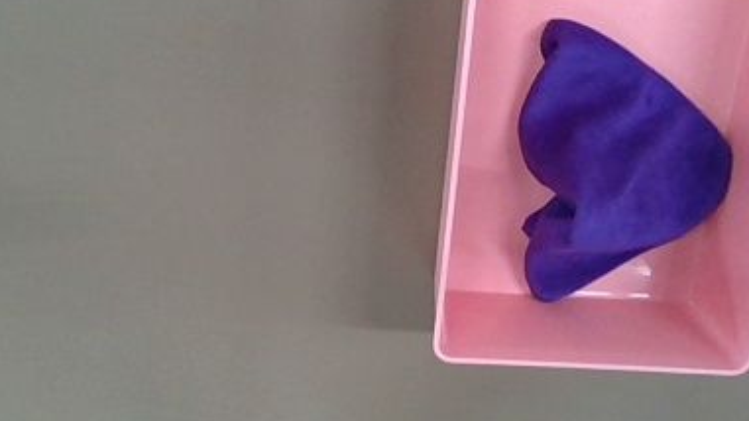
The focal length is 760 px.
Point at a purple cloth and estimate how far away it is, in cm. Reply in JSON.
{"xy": [632, 158], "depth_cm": 57.1}
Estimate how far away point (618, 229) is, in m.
0.57
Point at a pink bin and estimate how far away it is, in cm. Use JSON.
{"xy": [728, 0], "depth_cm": 57.1}
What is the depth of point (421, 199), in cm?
62.2
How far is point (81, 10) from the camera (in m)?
0.57
